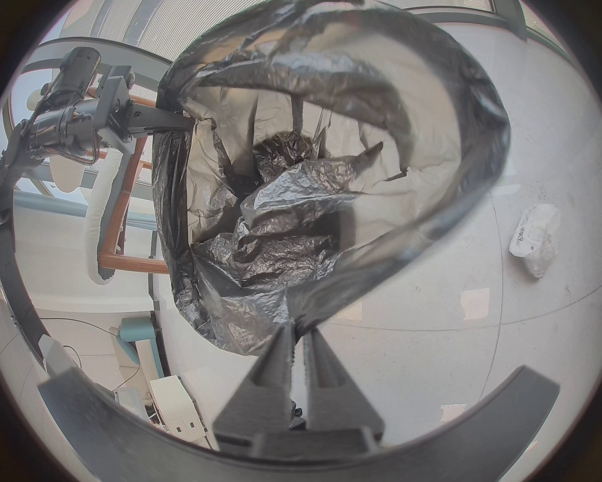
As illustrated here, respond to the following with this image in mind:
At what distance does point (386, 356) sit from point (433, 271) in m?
0.200

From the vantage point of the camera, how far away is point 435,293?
24.4cm

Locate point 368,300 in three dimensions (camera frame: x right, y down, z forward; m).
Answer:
(0.148, 0.122, 0.322)

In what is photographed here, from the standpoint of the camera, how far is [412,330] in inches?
10.13

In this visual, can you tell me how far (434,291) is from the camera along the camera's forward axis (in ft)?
0.805

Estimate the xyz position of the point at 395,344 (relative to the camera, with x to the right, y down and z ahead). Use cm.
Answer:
(19.8, 20.8, 27.2)

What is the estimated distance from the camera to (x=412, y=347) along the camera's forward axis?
9.80 inches

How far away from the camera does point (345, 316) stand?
1.130 ft

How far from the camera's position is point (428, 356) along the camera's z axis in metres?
0.225

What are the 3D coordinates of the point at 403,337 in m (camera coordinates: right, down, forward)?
(0.211, 0.190, 0.265)

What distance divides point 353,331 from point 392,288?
12.9cm

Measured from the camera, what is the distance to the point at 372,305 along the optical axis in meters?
0.314

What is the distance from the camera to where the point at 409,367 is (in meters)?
0.241

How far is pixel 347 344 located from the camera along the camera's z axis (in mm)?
329
